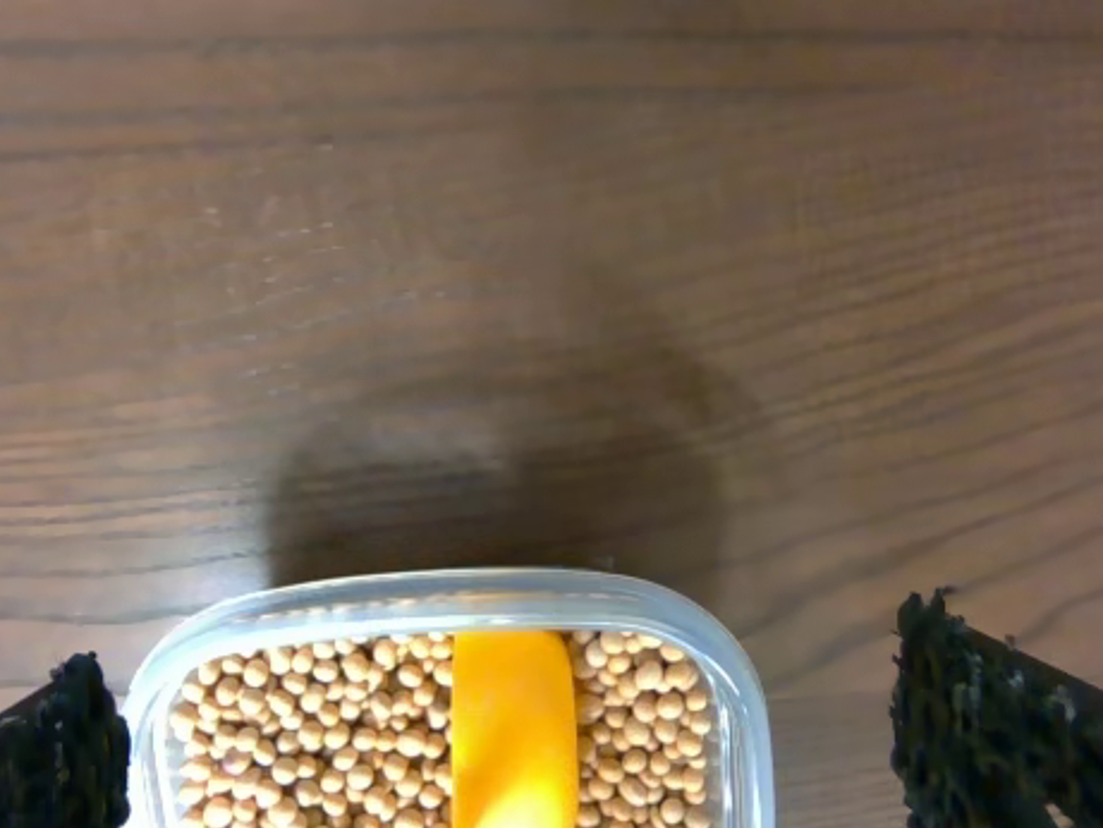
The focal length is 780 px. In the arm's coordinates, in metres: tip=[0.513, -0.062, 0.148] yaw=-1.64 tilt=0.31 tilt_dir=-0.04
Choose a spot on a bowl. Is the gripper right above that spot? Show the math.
Bowl: pixel (551, 599)
Spot straight below the gripper: (486, 480)
Error right in the image ≈ 0.016 m
Error up in the image ≈ -0.016 m
Image right, in the arm's axes = (cos(yaw), sin(yaw)) = (cos(-1.64), sin(-1.64)) = (-0.069, -0.998)
Image up, in the arm's axes = (-sin(yaw), cos(yaw)) = (0.998, -0.069)
Move = error right × image right + error up × image up = 0.016 × (-0.069, -0.998) + (-0.016) × (0.998, -0.069) = (-0.017, -0.015) m
Target = tip + move = (0.513, -0.062) + (-0.017, -0.015) = (0.496, -0.077) m
Distance to move = √((-0.017)² + (-0.015)²) = 0.023 m
Lined up (within 0.02 m)? 0.023 ≥ 0.02, so no
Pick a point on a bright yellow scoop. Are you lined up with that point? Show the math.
Bright yellow scoop: pixel (515, 695)
Spot straight below the gripper: (486, 480)
Error right in the image ≈ 0.008 m
Error up in the image ≈ -0.041 m
Image right, in the arm's axes = (cos(yaw), sin(yaw)) = (cos(-1.64), sin(-1.64)) = (-0.069, -0.998)
Image up, in the arm's axes = (-sin(yaw), cos(yaw)) = (0.998, -0.069)
Move = error right × image right + error up × image up = 0.008 × (-0.069, -0.998) + (-0.041) × (0.998, -0.069) = (-0.041, -0.005) m
Target = tip + move = (0.513, -0.062) + (-0.041, -0.005) = (0.472, -0.067) m
Distance to move = √((-0.041)² + (-0.005)²) = 0.041 m
Lined up (within 0.02 m)? 0.041 ≥ 0.02, so no
